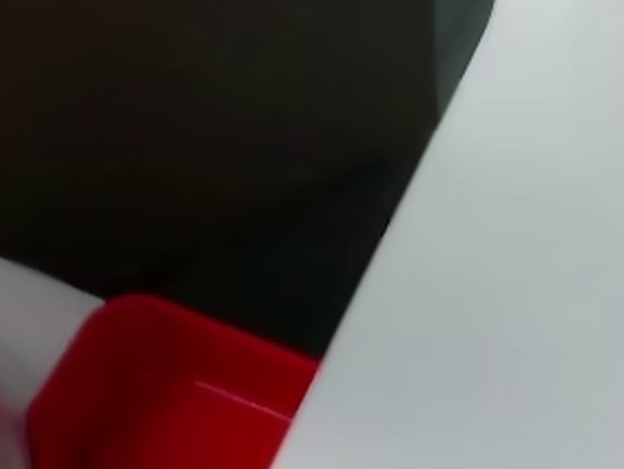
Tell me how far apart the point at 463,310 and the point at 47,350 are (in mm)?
625

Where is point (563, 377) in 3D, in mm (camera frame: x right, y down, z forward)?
(46, 26, 244)

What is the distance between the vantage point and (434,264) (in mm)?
258

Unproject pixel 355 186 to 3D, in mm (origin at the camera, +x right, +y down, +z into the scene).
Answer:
(34, -38, 1069)

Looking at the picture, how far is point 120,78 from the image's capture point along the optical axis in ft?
2.69

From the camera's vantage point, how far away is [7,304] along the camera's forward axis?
86.6 cm

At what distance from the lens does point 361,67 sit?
0.93 meters

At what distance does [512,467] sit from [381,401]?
27 millimetres

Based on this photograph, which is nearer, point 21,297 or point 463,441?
point 463,441

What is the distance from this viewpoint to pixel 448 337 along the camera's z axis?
251mm

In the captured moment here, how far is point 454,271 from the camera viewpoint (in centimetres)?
25.7

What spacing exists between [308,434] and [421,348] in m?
0.03

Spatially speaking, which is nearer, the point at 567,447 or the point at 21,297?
the point at 567,447

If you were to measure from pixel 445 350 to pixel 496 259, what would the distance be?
2.1 centimetres

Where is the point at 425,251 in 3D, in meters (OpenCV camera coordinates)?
(0.022, 0.003, 0.260)

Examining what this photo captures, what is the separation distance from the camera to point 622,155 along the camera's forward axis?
26.4 cm

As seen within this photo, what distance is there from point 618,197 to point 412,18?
67.7cm

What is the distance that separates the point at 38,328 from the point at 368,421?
24.99 inches

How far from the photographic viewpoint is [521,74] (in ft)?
0.91

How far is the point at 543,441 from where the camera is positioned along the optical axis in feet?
0.79
